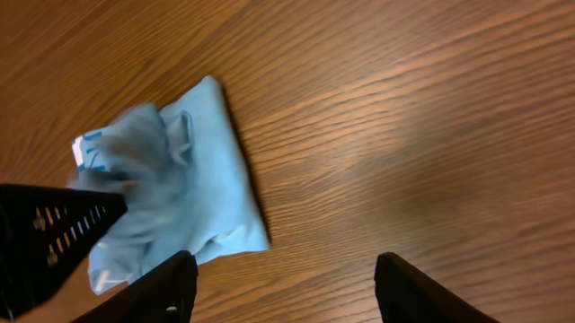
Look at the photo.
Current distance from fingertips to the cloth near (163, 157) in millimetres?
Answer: 255
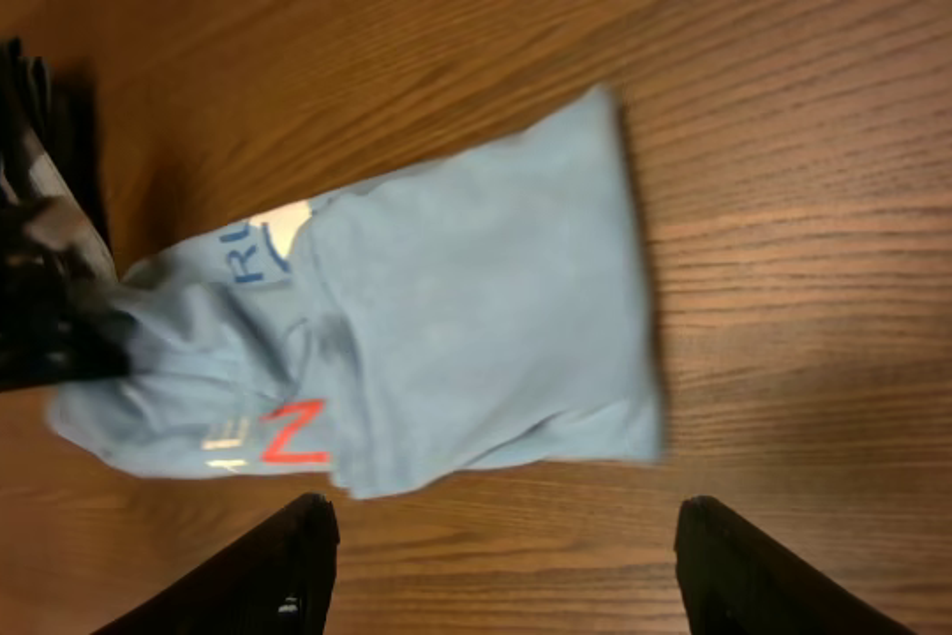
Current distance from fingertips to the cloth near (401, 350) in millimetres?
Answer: 259
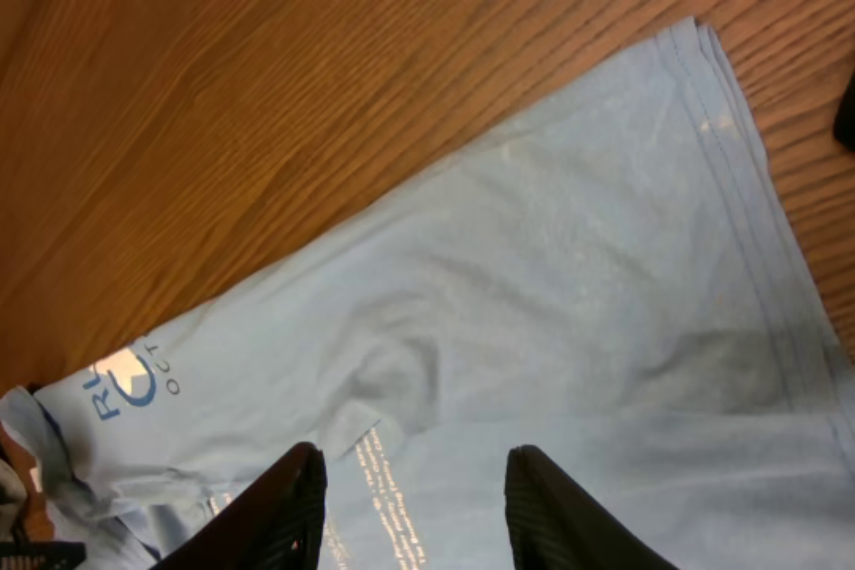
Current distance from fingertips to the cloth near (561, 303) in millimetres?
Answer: 187
